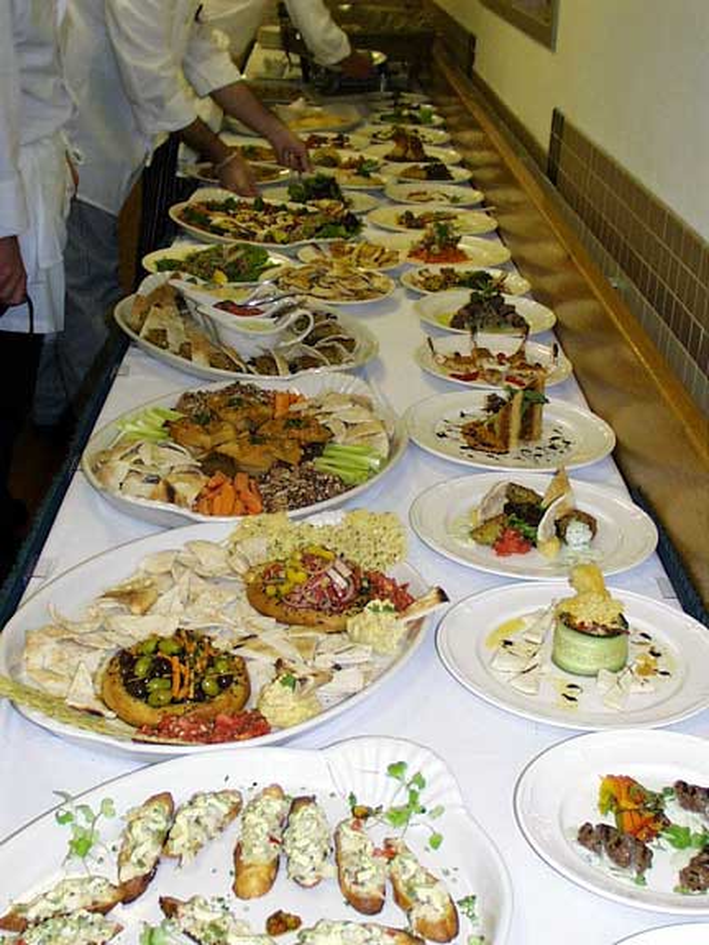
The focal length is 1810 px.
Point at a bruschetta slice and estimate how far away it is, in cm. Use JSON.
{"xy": [260, 842], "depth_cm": 157.4}
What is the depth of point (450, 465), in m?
2.21
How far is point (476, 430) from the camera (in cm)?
227.3
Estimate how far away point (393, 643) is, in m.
1.79
